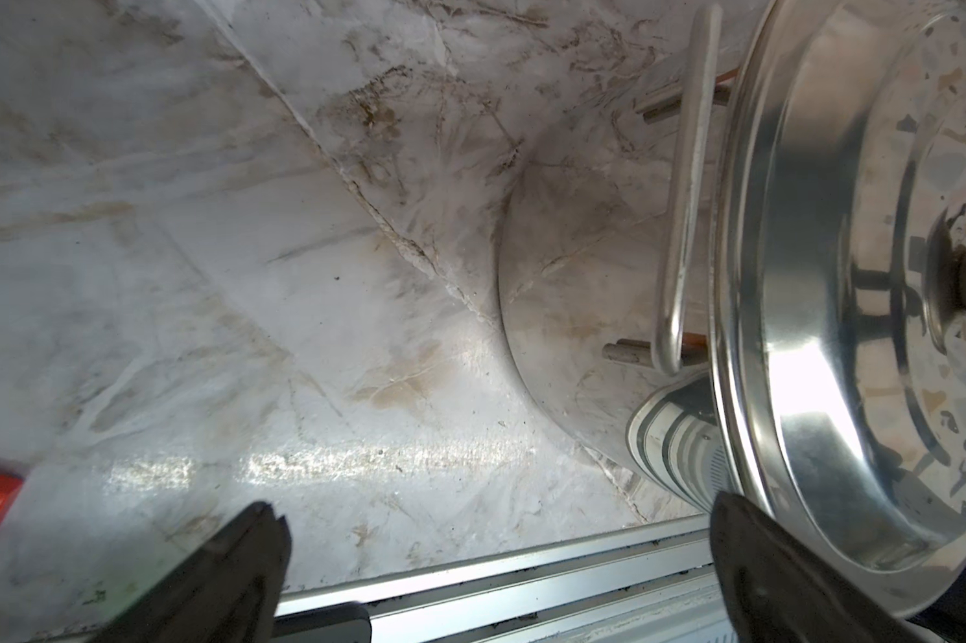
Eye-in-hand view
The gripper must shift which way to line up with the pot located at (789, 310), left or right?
Hmm, right.
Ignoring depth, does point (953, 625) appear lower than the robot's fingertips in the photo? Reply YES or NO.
YES.
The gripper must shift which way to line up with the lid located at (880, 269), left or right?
Hmm, right.
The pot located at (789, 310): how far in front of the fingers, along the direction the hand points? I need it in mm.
The pot located at (789, 310): 47 millimeters.
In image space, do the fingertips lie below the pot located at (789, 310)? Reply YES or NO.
YES.
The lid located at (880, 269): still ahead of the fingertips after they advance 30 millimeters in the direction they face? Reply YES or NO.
YES.
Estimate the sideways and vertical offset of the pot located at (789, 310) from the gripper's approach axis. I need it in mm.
In the tool frame, pointing the fingers straight at the pot located at (789, 310) calls for a shift of 85 millimeters right and 21 millimeters up.
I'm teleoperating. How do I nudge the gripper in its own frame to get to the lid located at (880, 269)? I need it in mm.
The gripper should go 120 millimeters right, 27 millimeters up and 60 millimeters forward.
